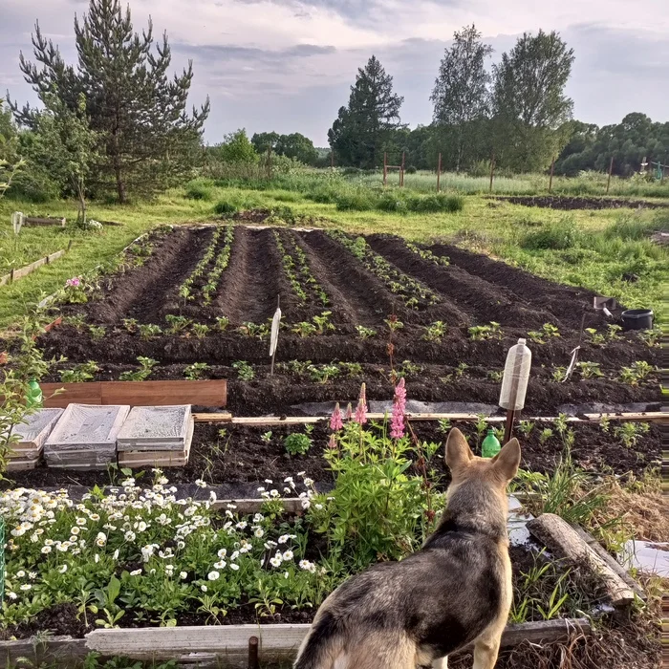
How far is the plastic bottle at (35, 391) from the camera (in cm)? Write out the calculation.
Endpoints: (35, 379), (35, 407)
Actual span ≈ 21.3 cm
Span in pixels = 407 - 379 = 28 px
Focal length ≈ 580 px
Distance from the camera = focal length · actual span / span in pixels = 580 · 21.3 / 28 = 441.2 cm
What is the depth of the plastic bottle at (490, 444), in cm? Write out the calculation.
Endpoints: (492, 427), (492, 457)
Actual span ≈ 20.5 cm
Span in pixels = 457 - 427 = 30 px
Distance from the camera = focal length · actual span / span in pixels = 580 · 20.5 / 30 = 396.3 cm
